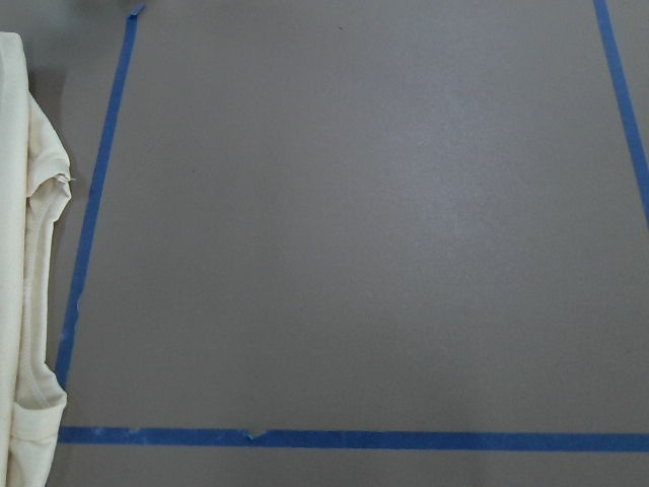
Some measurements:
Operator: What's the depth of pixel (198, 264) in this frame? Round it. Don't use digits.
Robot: thirteen inches
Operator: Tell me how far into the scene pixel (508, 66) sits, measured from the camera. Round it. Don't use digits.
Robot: fifteen inches
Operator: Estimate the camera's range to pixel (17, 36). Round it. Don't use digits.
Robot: fifteen inches
